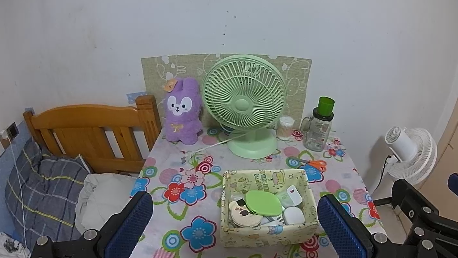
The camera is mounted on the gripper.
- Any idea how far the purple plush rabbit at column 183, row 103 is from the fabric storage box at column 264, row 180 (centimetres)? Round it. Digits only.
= 36
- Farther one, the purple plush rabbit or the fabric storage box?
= purple plush rabbit
